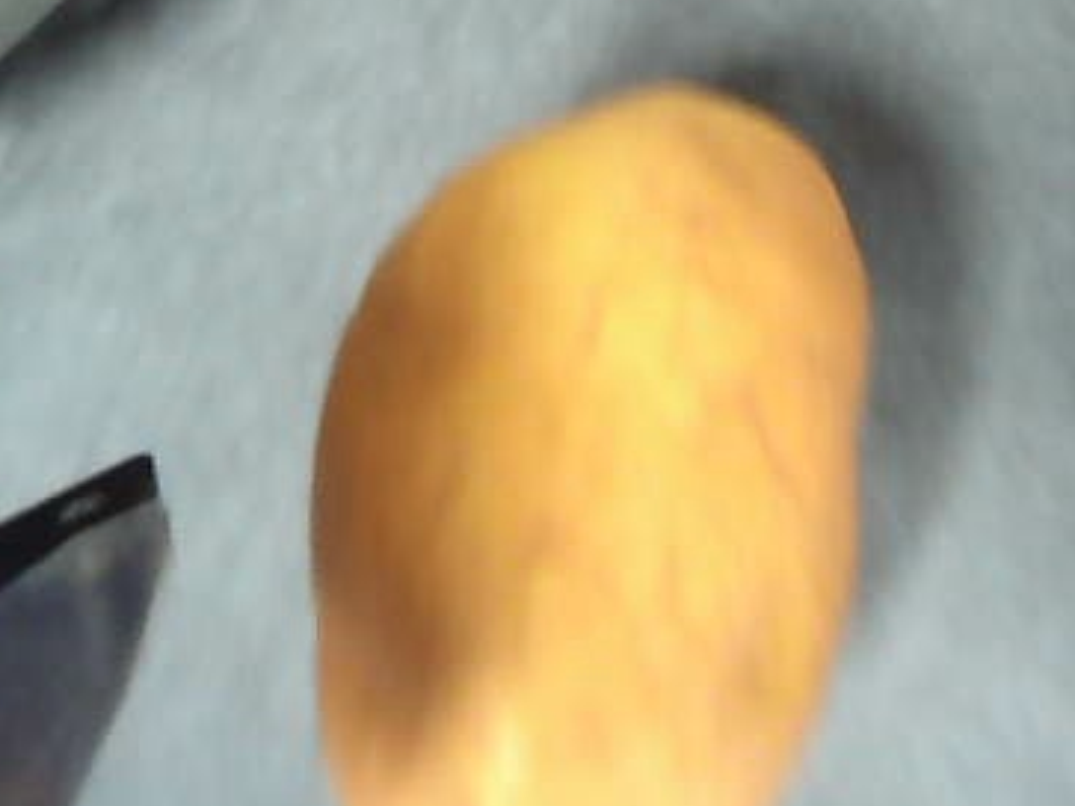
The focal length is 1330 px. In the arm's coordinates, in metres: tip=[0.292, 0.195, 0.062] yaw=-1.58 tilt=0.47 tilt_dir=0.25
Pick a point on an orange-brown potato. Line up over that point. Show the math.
Orange-brown potato: pixel (584, 511)
Where the gripper would land: (635, 491)
Gap right in the image ≈ -0.004 m
Gap up in the image ≈ 0.000 m
Image right, in the arm's axes = (cos(yaw), sin(yaw)) = (cos(-1.58), sin(-1.58)) = (-0.009, -1.000)
Image up, in the arm's axes = (-sin(yaw), cos(yaw)) = (1.000, -0.009)
Move = gap right · image right + gap up · image up = -0.004 · (-0.009, -1.000) + 0.000 · (1.000, -0.009) = (0.000, 0.004) m
New position = tip + move = (0.292, 0.195) + (0.000, 0.004) = (0.292, 0.199) m
Distance to move = √(0.000² + 0.004²) = 0.004 m
Lined up before moving (within 0.02 m)? 0.004 < 0.02, so yes
